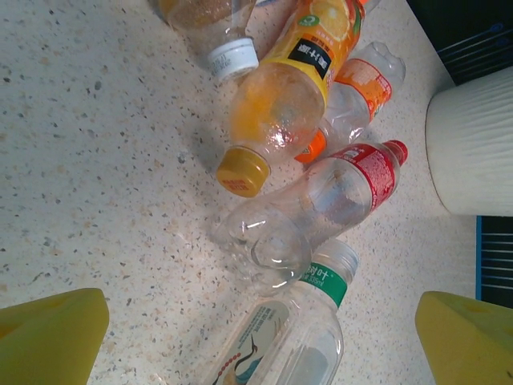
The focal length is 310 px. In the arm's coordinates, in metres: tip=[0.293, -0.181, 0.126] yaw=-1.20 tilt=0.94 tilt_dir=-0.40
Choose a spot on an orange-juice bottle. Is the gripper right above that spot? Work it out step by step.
Orange-juice bottle: at (278, 104)
Spot straight below the gripper: (123, 274)
Gap right in the picture: about 0.068 m
Gap up in the picture: about 0.103 m
Picture right, in the arm's axes = (cos(yaw), sin(yaw)) = (cos(-1.20), sin(-1.20)) = (0.362, -0.932)
Picture up, in the arm's axes = (-sin(yaw), cos(yaw)) = (0.932, 0.362)
Move = gap right * picture right + gap up * picture up = 0.068 * (0.362, -0.932) + 0.103 * (0.932, 0.362) = (0.121, -0.026) m
New position = tip + move = (0.293, -0.181) + (0.121, -0.026) = (0.414, -0.207) m
Length of the move = sqrt(0.121^2 + (-0.026)^2) = 0.124 m
Lined up (within 0.02 m)? 0.124 >= 0.02, so no
